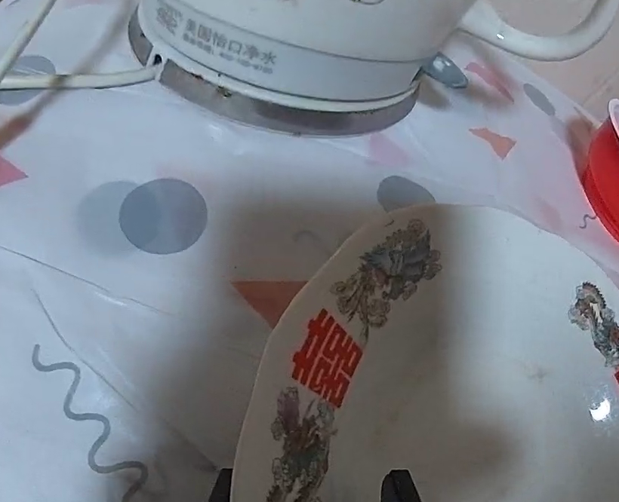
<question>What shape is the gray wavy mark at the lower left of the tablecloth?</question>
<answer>It is a squiggly, zigzagging line with rounded bends.</answer>
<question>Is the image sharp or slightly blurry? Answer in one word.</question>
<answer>Blurry</answer>
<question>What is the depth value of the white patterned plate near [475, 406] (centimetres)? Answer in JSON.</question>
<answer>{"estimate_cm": 14.6}</answer>
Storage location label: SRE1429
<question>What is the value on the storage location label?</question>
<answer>The storage location label is SRE1429.</answer>
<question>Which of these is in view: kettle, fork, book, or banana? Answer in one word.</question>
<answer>Kettle</answer>
